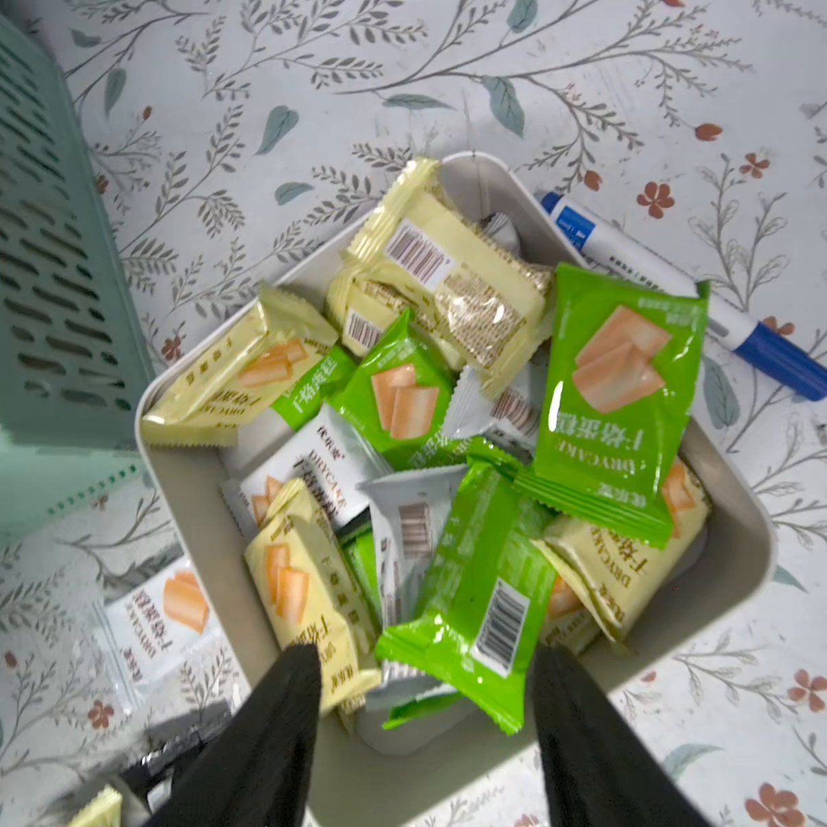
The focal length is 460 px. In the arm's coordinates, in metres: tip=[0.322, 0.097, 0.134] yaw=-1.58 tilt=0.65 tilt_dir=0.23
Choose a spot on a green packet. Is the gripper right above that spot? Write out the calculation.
Green packet: pixel (470, 601)
Spot straight below the gripper: (466, 598)
Error right in the picture ≈ 0.001 m
Error up in the picture ≈ -0.001 m
Picture right, in the arm's axes = (cos(yaw), sin(yaw)) = (cos(-1.58), sin(-1.58)) = (-0.009, -1.000)
Picture up, in the arm's axes = (-sin(yaw), cos(yaw)) = (1.000, -0.009)
Move = error right × picture right + error up × picture up = 0.001 × (-0.009, -1.000) + (-0.001) × (1.000, -0.009) = (-0.001, -0.001) m
Goal = tip + move = (0.322, 0.097) + (-0.001, -0.001) = (0.321, 0.096) m
Length of the move = √((-0.001)² + (-0.001)²) = 0.001 m
Lined up (within 0.02 m)? 0.001 < 0.02, so yes
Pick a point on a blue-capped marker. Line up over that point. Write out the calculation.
Blue-capped marker: pixel (785, 362)
Spot straight below the gripper: (466, 598)
Error right in the picture ≈ 0.130 m
Error up in the picture ≈ 0.084 m
Picture right, in the arm's axes = (cos(yaw), sin(yaw)) = (cos(-1.58), sin(-1.58)) = (-0.009, -1.000)
Picture up, in the arm's axes = (-sin(yaw), cos(yaw)) = (1.000, -0.009)
Move = error right × picture right + error up × picture up = 0.130 × (-0.009, -1.000) + 0.084 × (1.000, -0.009) = (0.083, -0.131) m
Goal = tip + move = (0.322, 0.097) + (0.083, -0.131) = (0.405, -0.034) m
Length of the move = √(0.083² + (-0.131)²) = 0.155 m
Already lined up (within 0.02 m)? 0.155 ≥ 0.02, so no
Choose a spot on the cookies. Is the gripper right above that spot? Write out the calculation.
Cookies: pixel (418, 400)
Spot straight below the gripper: (466, 598)
Error right in the picture ≈ -0.023 m
Error up in the picture ≈ 0.069 m
Picture right, in the arm's axes = (cos(yaw), sin(yaw)) = (cos(-1.58), sin(-1.58)) = (-0.009, -1.000)
Picture up, in the arm's axes = (-sin(yaw), cos(yaw)) = (1.000, -0.009)
Move = error right × picture right + error up × picture up = -0.023 × (-0.009, -1.000) + 0.069 × (1.000, -0.009) = (0.069, 0.022) m
Goal = tip + move = (0.322, 0.097) + (0.069, 0.022) = (0.391, 0.119) m
Length of the move = √(0.069² + 0.022²) = 0.072 m
Lined up (within 0.02 m)? 0.072 ≥ 0.02, so no
